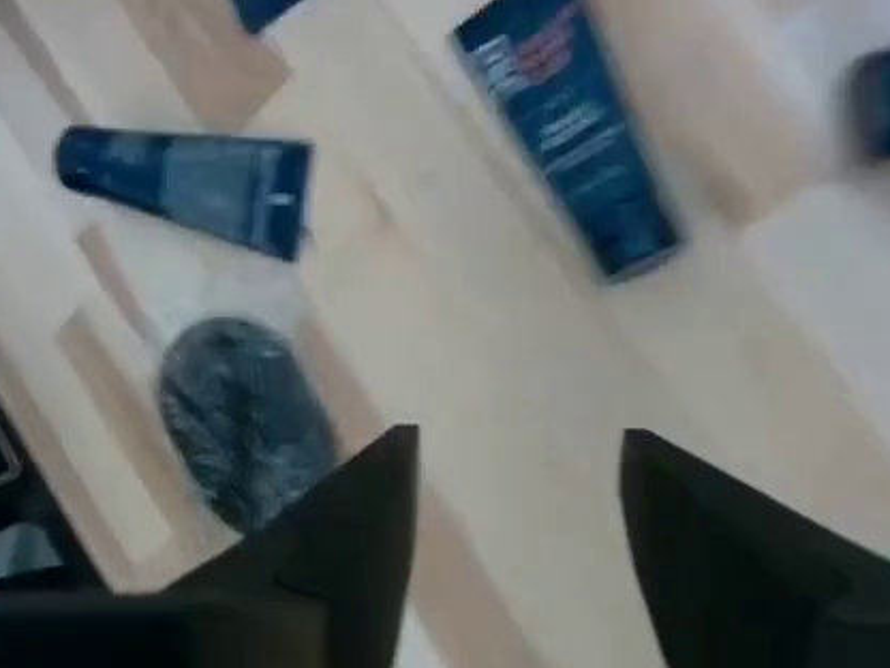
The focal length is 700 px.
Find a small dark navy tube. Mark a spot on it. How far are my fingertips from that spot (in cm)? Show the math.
Where the fingertips would meet: at (521, 454), depth ≈ 10.9 cm
Small dark navy tube: at (527, 41), depth ≈ 22.1 cm
Ahead = object depth - fingertip depth = 22.1 - 10.9 = 11.2 cm
Right of the fingertips ≈ 1.3 cm
Down from the fingertips ≈ -11.3 cm
Total distance = √(ahead² + right² + down²) = √(11.2² + 1.3² + (-11.3)²) = 16.0 cm
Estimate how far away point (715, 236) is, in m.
0.217
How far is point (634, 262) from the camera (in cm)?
20.2
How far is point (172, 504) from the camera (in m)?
0.316
